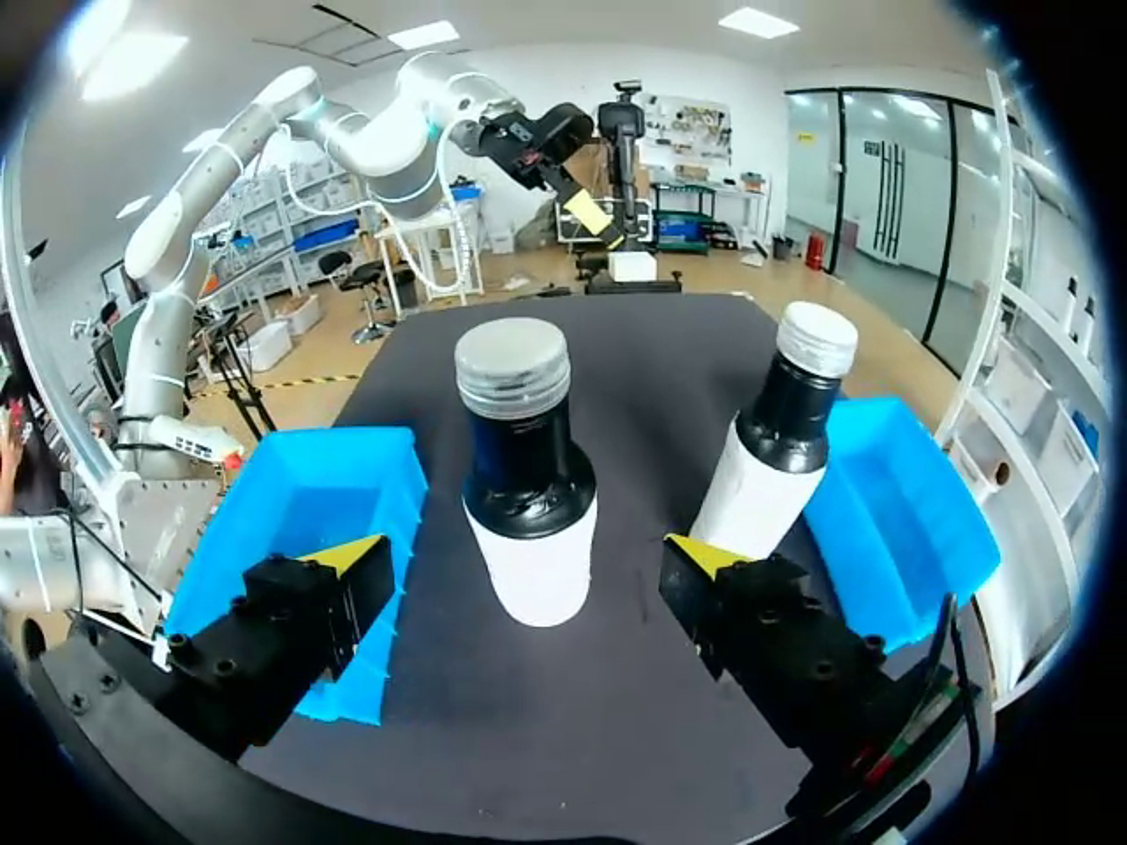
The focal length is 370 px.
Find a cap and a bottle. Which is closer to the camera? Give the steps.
Cap: pixel (511, 361), depth ~ 11.6 cm
Bottle: pixel (768, 474), depth ~ 16.1 cm
Depths: 11.6 < 16.1
Closer: cap
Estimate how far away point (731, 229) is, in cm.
355.3
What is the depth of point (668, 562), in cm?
9.9
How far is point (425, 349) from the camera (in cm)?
54.3
